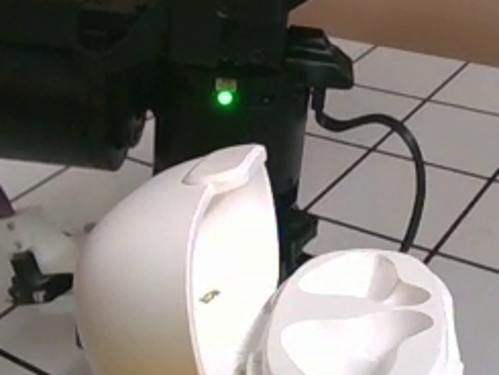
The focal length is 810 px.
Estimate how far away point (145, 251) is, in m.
0.082
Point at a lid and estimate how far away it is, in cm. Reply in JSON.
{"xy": [176, 278], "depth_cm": 8.0}
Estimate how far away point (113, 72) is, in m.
0.275
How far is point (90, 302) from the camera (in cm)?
8.3
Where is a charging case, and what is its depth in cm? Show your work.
Pixel: (351, 347)
Edges: (78, 266), (450, 299)
Apparent size = √((450 − 78)² + (299 − 266)²) = 373 px
Actual size ≈ 3.9 cm
Depth = focal length × actual size ÷ apparent size = 810 × 3.9 ÷ 373 = 8.5 cm
